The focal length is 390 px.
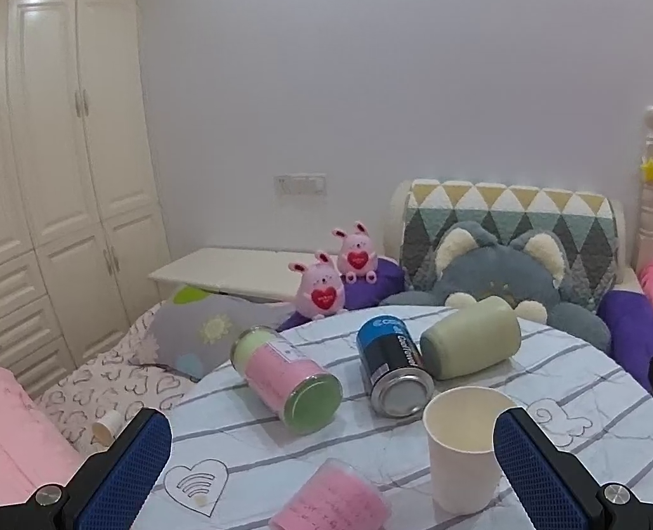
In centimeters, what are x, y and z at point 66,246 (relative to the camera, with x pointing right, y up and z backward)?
(-123.6, 11.2, -156.5)

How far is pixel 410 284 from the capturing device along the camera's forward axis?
1170 mm

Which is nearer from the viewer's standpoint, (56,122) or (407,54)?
(407,54)

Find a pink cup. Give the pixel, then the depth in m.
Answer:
(329, 516), 0.214 m

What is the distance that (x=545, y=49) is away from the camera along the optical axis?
94.5 centimetres

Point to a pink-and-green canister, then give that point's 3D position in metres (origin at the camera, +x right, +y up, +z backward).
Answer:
(285, 376), at (-0.039, -0.105, -0.357)

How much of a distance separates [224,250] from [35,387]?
3.855 ft

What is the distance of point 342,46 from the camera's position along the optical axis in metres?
1.271

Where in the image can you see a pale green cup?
(468, 338)

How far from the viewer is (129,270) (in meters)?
1.905

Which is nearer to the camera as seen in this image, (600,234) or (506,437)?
(506,437)

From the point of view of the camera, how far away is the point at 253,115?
1.557 meters

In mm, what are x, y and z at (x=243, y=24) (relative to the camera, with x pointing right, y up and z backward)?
(-351, 1034, -1415)

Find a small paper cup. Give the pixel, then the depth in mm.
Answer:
(107,425), 916 mm

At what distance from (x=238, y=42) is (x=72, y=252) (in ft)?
4.025

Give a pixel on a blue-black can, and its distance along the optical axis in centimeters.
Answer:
(391,367), 36.1 centimeters

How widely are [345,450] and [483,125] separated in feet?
3.742

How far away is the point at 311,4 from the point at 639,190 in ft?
4.336

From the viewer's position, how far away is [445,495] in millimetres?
249

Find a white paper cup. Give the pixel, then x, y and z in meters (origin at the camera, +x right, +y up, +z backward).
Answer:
(464, 452), at (0.088, -0.118, -0.216)

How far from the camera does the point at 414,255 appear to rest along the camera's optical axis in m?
1.169

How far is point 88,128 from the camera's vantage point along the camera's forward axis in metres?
1.594

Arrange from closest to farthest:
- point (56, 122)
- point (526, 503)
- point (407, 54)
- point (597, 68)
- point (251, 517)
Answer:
1. point (526, 503)
2. point (251, 517)
3. point (597, 68)
4. point (407, 54)
5. point (56, 122)
